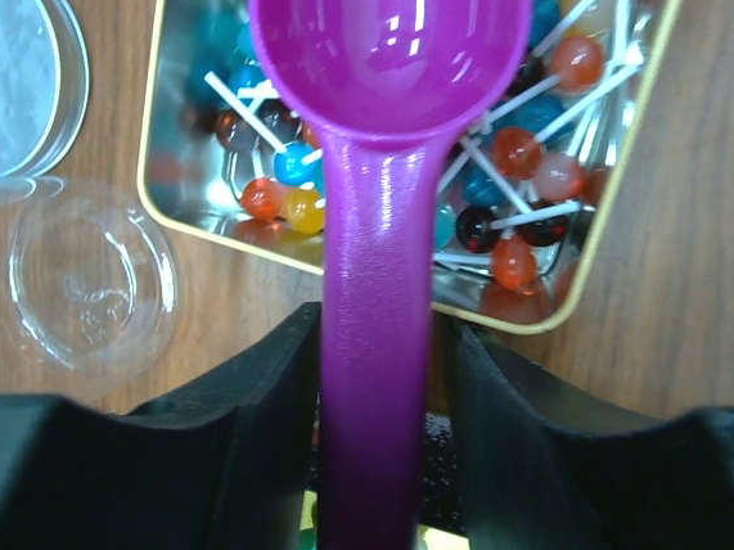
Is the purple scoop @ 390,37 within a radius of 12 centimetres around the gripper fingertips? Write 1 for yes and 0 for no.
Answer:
1
